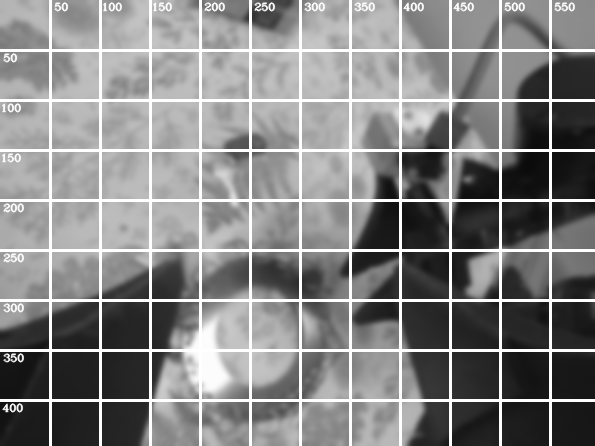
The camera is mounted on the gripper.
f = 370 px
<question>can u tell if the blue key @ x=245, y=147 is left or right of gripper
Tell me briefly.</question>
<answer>The blue key @ x=245, y=147 lies to the gripper's left.</answer>
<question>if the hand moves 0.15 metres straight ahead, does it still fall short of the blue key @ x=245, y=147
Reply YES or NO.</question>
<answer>YES.</answer>
